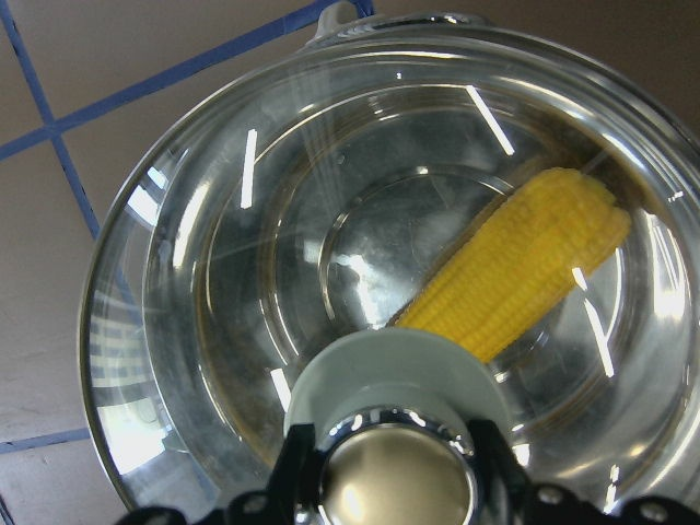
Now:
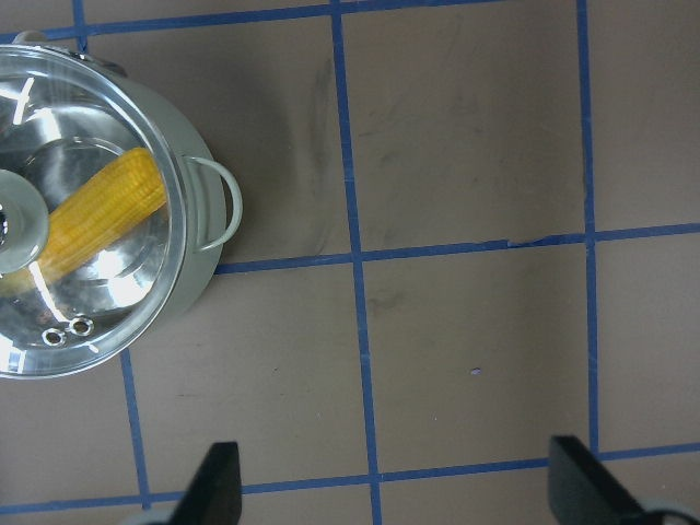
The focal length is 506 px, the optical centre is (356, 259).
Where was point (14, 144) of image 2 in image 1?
[322, 205]
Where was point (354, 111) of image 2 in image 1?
out of view
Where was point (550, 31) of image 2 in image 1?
out of view
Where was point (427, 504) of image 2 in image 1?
out of view
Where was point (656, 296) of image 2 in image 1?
out of view
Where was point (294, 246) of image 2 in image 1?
out of view
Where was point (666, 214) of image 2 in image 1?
out of view
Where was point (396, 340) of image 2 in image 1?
out of view
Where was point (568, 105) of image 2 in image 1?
out of view
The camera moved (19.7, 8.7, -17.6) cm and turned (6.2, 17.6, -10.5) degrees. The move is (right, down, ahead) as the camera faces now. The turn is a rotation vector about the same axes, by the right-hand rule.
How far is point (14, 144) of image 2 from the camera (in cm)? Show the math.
Match in image 1: (322, 205)
Lens distortion: small
Corrected for the turn = (322, 205) rotated by (-6.2, -17.6, 10.5) degrees = (165, 238)
Parallax in x = 165 − 14 = 151 px
Pixels from centre = 165 − 356 = -191 px
Depth = (focal length × move right − pixels from centre × move ahead) / parallax = (506 × 19.7 − (-191) × (-17.6)) / 151 = (9968.2 − 3361.6) / 151 = 6606.6 / 151 = 43.8 cm
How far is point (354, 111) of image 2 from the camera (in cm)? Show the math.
Match in image 1: out of view, so can't triangulate
Estimated depth ≈ 49.2 cm
